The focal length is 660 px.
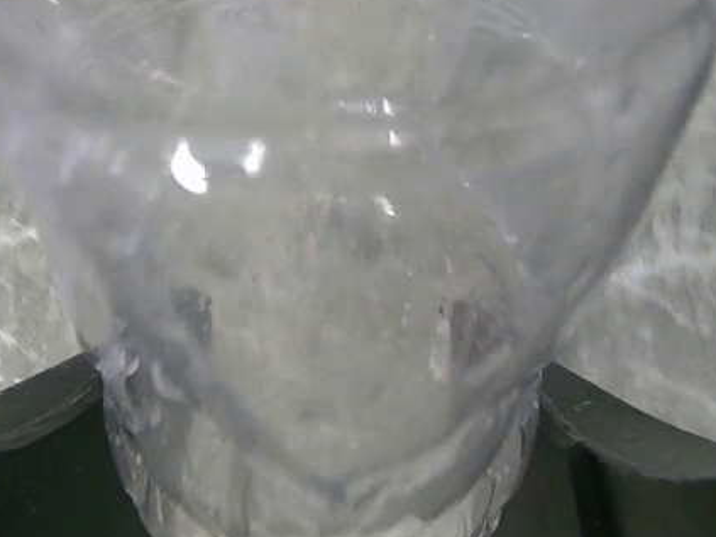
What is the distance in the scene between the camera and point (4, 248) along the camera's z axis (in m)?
0.426

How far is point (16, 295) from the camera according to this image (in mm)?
411

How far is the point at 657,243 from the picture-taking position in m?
0.271

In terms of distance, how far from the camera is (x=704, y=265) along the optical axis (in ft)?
0.860

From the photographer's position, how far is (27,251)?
1.369 ft

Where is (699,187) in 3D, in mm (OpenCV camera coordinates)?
(141, -33, 269)

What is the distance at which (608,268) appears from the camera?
0.918 ft

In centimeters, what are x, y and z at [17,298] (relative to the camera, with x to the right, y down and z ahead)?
(-21.1, 1.9, 41.0)

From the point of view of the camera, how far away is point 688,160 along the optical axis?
0.273 metres

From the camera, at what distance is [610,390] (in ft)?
0.869

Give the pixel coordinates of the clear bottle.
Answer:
(327, 249)
